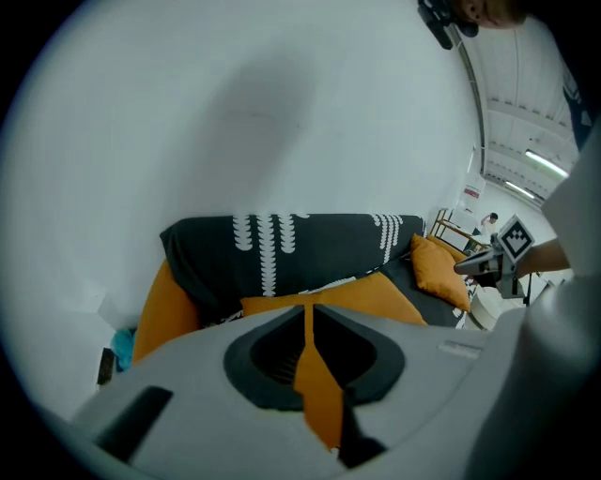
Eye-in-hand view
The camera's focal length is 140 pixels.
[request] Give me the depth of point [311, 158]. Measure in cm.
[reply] 40.7 centimeters
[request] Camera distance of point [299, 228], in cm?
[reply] 44.4 centimeters
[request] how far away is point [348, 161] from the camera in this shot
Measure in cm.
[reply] 46.8 centimeters
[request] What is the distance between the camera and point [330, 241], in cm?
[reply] 51.1 centimeters
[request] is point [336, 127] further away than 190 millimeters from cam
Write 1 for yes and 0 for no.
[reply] 1
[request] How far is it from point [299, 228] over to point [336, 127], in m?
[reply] 0.353 meters
